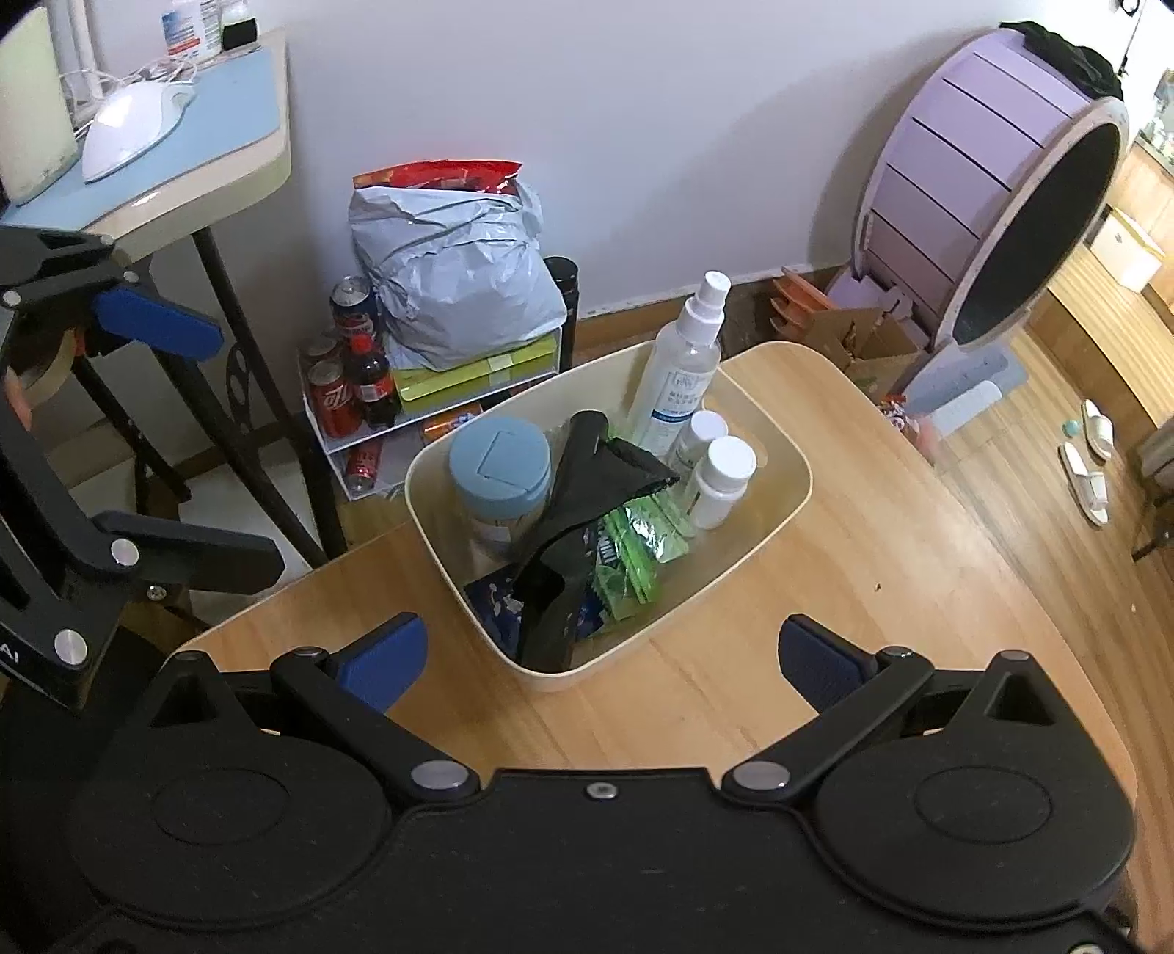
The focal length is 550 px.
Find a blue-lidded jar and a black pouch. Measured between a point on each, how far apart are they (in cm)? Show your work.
Blue-lidded jar: at (500, 470), depth ≈ 25.6 cm
Black pouch: at (580, 529), depth ≈ 25.0 cm
Offset in the image plane ≈ 4.7 cm
Depth offset = 25.6 − 25.0 = 0.6 cm
Total distance = √(offset in the image plane² + depth offset²) = √(4.7² + 0.6²) = 4.7 cm
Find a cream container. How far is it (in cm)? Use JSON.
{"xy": [762, 500], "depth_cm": 33.4}
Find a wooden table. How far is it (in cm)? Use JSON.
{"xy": [880, 624], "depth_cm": 32.4}
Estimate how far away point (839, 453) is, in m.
0.395
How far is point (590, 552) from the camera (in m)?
0.251
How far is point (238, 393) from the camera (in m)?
0.521
